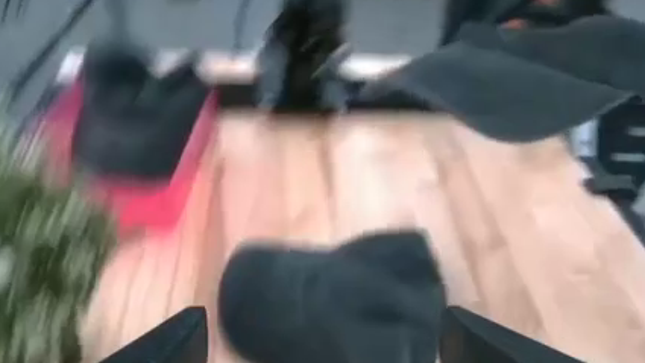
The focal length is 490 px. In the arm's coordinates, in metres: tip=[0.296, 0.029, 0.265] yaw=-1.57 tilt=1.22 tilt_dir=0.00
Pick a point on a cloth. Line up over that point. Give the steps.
Cloth: pixel (525, 82)
Going straight down, the gripper lands: below the picture
Offset right in the picture ≈ 0.154 m
Offset up in the picture ≈ 0.249 m
Picture right, in the arm's axes = (cos(yaw), sin(yaw)) = (cos(-1.57), sin(-1.57)) = (0.001, -1.000)
Picture up, in the arm's axes = (-sin(yaw), cos(yaw)) = (1.000, 0.001)
Move = offset right × picture right + offset up × picture up = 0.154 × (0.001, -1.000) + 0.249 × (1.000, 0.001) = (0.249, -0.154) m
Goal = tip + move = (0.296, 0.029) + (0.249, -0.154) = (0.545, -0.125) m
Distance to move = √(0.249² + (-0.154)²) = 0.293 m
Lined up before moving (within 0.02 m)? 0.293 ≥ 0.02, so no
